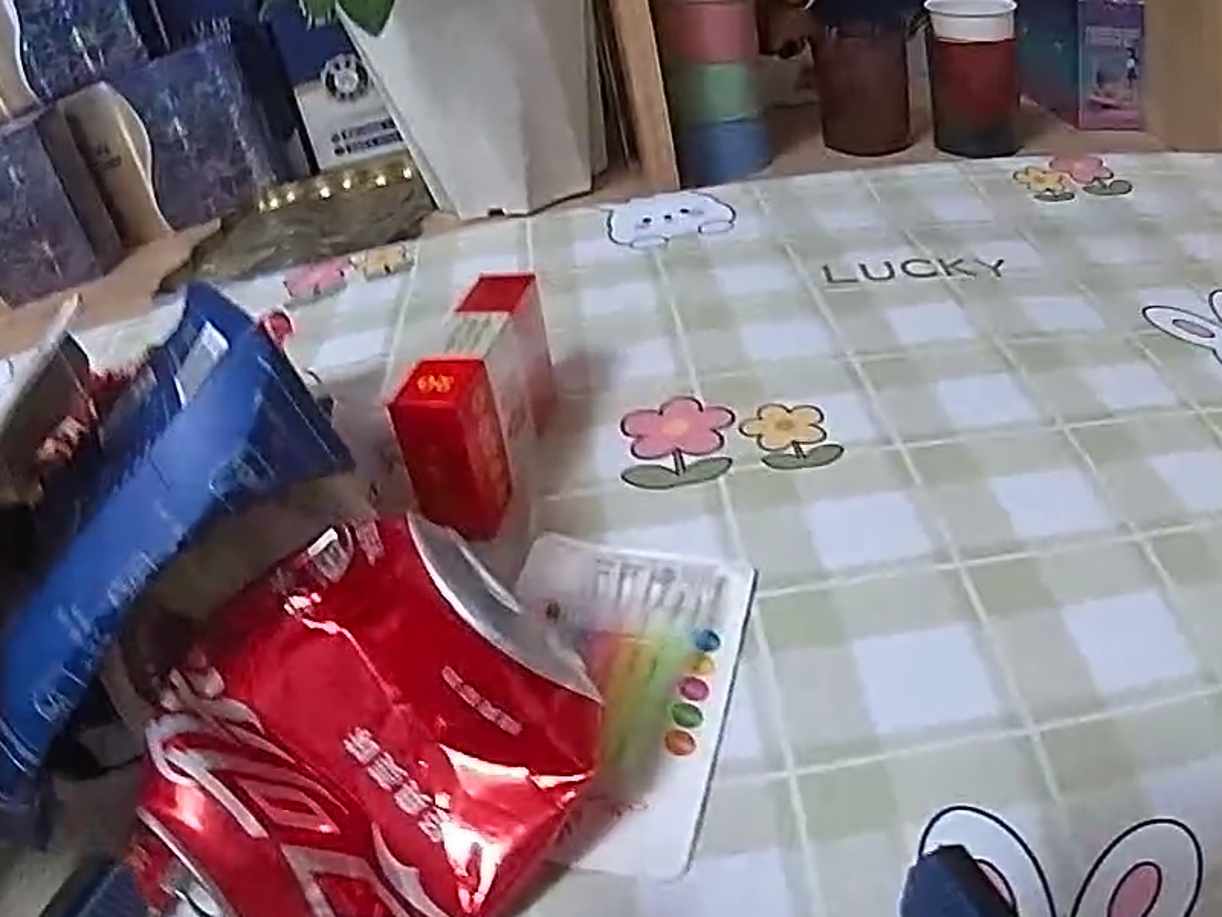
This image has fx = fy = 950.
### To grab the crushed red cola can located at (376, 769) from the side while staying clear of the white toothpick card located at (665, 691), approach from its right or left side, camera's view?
left

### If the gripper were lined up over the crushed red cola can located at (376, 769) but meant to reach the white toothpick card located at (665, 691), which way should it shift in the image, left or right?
right

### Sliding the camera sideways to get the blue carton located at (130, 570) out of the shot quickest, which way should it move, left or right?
right

